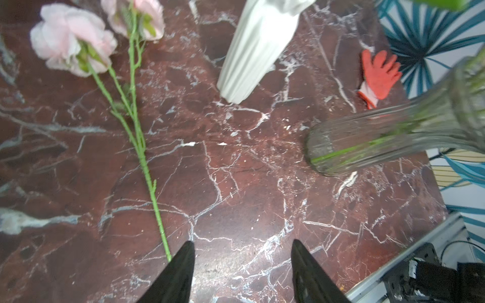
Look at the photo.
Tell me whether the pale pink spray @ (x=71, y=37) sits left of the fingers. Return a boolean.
true
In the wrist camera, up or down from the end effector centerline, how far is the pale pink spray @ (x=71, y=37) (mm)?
up: 109
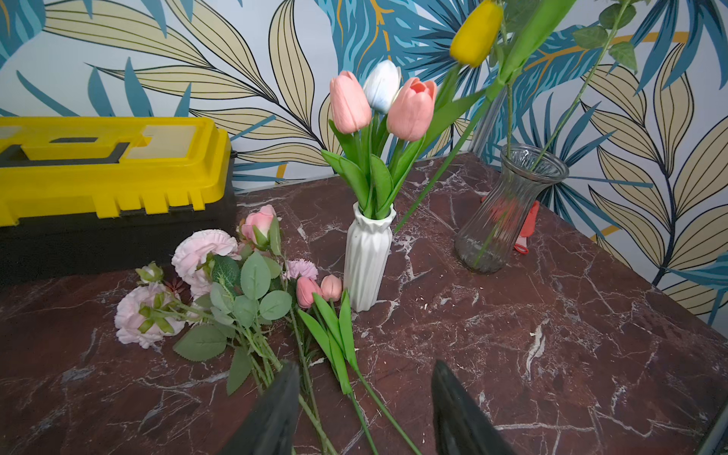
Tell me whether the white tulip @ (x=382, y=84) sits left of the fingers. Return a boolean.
false
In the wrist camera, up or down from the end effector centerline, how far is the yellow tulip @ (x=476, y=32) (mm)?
up: 128
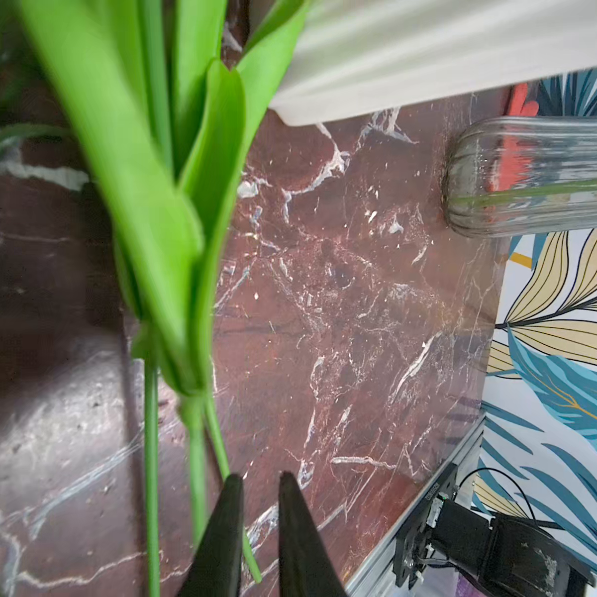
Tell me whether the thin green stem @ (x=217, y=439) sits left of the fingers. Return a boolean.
true
